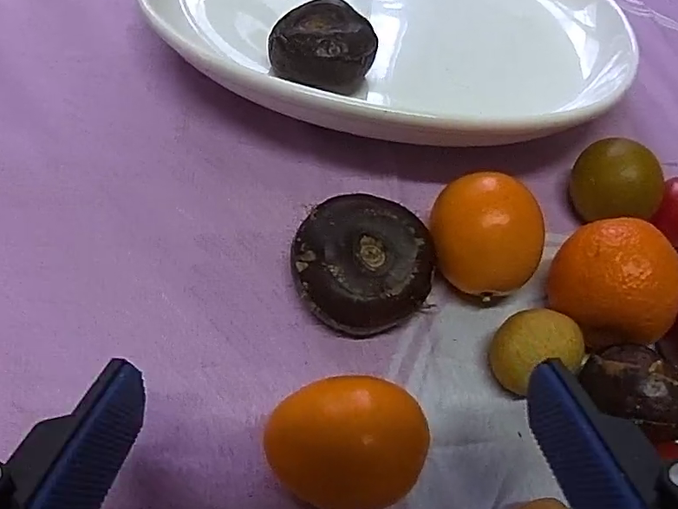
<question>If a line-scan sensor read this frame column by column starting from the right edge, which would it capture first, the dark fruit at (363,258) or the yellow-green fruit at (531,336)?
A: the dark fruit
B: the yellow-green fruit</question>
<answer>B</answer>
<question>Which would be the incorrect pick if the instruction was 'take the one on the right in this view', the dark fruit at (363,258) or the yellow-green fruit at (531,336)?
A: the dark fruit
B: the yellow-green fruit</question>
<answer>A</answer>
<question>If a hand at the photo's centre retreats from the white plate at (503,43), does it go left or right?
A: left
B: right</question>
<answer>A</answer>
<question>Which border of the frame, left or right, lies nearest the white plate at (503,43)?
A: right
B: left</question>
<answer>A</answer>
